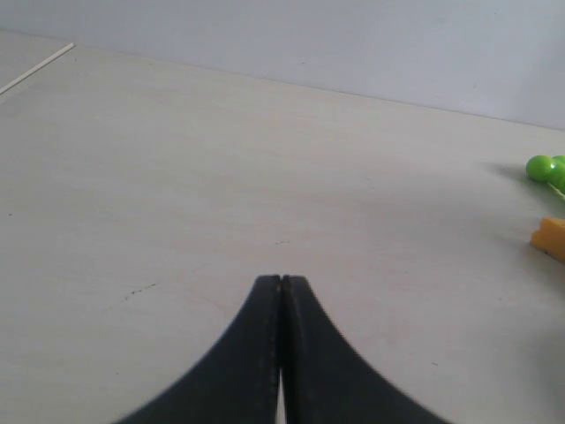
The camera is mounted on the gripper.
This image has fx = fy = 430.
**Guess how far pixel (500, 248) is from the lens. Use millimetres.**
Roughly 399mm.

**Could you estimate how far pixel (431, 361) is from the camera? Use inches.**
Pixel (431, 361) sits about 11.6in away.

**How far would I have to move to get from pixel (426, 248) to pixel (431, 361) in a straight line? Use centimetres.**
Roughly 11.8cm.

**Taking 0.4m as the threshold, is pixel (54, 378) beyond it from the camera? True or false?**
False

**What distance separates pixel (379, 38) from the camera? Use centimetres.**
It's about 62.5cm away.

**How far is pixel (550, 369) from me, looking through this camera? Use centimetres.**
Around 30.1cm.

